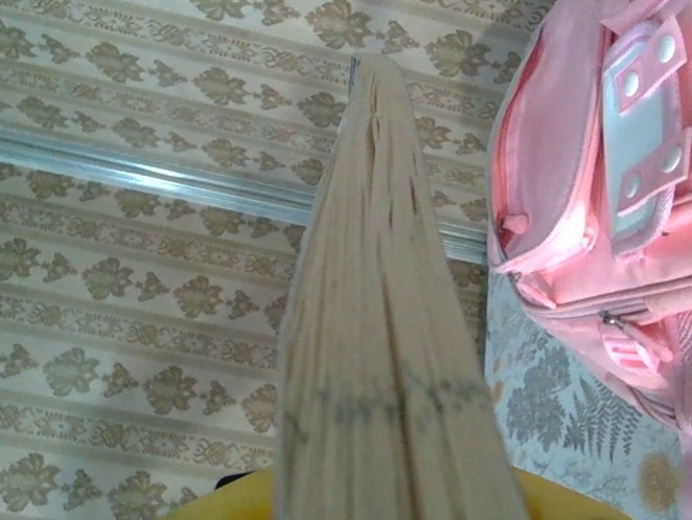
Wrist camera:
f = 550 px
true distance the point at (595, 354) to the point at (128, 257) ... 0.695 m
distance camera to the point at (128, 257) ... 0.852 m
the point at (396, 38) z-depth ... 0.604 m
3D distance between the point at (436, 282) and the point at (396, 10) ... 0.567 m
